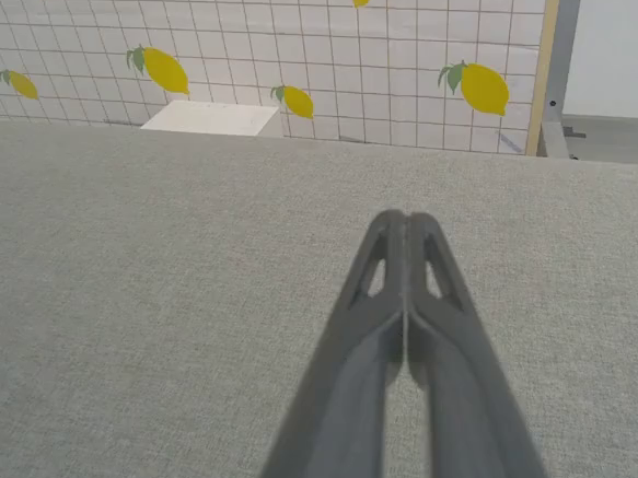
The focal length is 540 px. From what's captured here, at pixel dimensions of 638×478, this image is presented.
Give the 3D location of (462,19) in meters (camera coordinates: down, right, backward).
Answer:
(-0.345, 0.226, -0.799)

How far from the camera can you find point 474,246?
1.057ft

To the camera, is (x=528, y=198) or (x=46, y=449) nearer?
(x=46, y=449)

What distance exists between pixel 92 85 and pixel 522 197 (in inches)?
39.05

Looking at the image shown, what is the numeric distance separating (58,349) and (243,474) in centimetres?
12.5

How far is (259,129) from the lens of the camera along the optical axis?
0.955 metres

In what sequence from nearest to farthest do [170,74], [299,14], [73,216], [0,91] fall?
[73,216] < [299,14] < [170,74] < [0,91]

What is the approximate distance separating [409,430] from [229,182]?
0.239m

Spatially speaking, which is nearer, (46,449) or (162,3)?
(46,449)

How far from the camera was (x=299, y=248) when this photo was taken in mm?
336

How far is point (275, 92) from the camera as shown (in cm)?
98.9

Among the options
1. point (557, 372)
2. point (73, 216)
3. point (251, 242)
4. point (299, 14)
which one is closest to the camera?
point (557, 372)

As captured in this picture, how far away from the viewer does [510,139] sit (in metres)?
0.900

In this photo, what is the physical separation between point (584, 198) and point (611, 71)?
0.747 metres

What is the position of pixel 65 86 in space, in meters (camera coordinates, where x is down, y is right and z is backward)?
(-0.310, -0.511, -1.130)

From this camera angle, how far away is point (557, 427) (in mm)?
225

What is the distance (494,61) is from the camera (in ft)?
2.713

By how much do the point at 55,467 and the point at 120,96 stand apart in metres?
0.981

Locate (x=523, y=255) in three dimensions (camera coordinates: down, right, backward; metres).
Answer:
(0.011, 0.122, -0.311)

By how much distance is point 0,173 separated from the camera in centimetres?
45.3

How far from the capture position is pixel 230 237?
0.350 meters

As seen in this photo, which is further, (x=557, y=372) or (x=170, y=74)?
(x=170, y=74)

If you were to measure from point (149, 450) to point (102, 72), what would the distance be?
994mm
